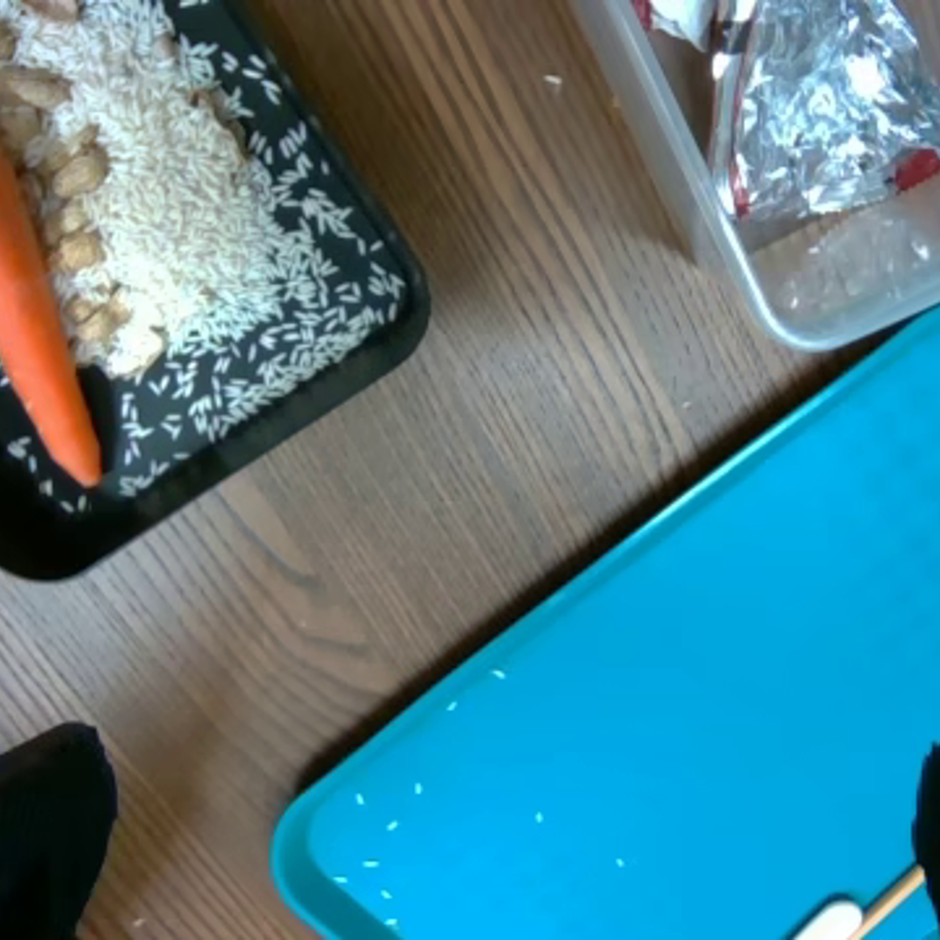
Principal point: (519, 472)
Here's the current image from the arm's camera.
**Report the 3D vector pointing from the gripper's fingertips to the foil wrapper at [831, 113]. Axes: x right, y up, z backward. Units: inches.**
(4.2, 6.0, -7.4)

